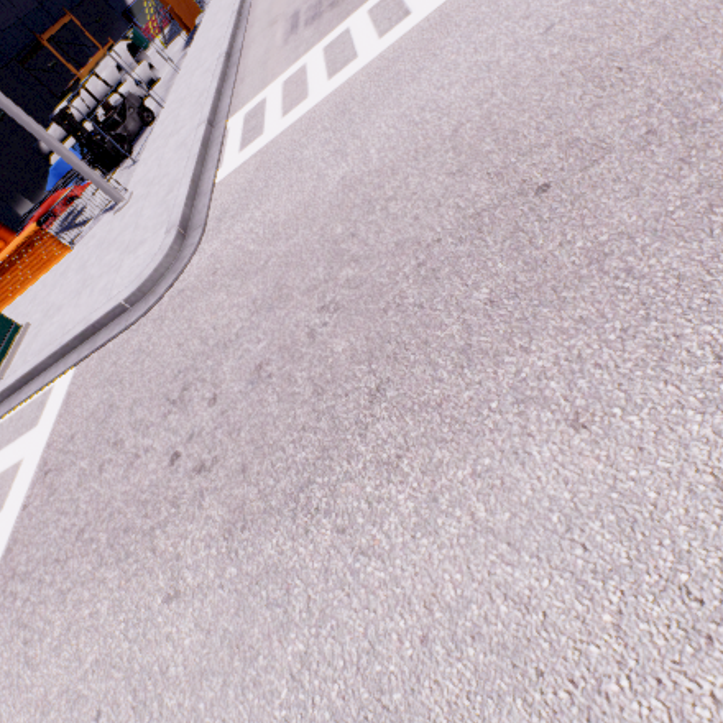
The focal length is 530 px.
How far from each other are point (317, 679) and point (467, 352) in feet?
7.28

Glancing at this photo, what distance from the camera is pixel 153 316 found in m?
7.52

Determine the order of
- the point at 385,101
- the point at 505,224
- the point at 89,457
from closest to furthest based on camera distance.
the point at 505,224 → the point at 89,457 → the point at 385,101

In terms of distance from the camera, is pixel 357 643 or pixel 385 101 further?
pixel 385 101

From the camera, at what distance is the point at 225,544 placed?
13.7 ft

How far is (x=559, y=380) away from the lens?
3.30 m

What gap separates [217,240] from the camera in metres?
7.63

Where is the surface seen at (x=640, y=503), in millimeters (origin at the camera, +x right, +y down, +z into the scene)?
(1319, 662, 2736)

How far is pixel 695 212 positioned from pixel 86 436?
6.82 metres

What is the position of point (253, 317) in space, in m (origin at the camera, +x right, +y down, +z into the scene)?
(-1.22, -0.50, 5.79)

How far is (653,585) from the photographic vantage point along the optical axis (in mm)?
2548

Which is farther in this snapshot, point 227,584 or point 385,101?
point 385,101

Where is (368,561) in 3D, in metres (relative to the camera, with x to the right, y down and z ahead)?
(0.03, 1.21, 3.41)

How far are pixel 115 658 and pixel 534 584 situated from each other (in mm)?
3372

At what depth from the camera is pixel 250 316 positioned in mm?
5853

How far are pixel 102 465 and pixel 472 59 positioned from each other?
6426 mm

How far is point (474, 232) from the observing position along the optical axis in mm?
4420

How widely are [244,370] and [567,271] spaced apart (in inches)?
125

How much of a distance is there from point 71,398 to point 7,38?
23.6 metres

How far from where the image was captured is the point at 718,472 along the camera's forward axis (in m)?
2.62

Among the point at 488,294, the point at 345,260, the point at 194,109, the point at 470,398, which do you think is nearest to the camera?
the point at 470,398

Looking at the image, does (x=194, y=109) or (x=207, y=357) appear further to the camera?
(x=194, y=109)

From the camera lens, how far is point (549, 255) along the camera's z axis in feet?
12.6
